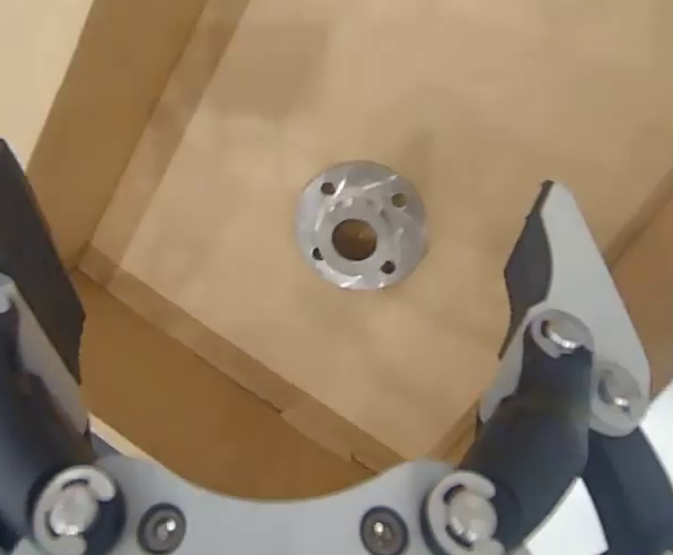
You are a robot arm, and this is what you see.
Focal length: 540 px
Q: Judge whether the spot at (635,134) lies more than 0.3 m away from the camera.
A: No
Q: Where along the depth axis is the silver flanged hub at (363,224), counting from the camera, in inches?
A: About 9.6 in.
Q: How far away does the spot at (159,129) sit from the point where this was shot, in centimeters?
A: It's roughly 23.5 cm from the lens.
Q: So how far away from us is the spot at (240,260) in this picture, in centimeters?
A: Close to 25.6 cm.
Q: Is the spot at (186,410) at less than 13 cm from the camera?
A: No
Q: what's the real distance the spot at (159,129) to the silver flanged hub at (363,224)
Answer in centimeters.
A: The distance is about 10.3 cm.
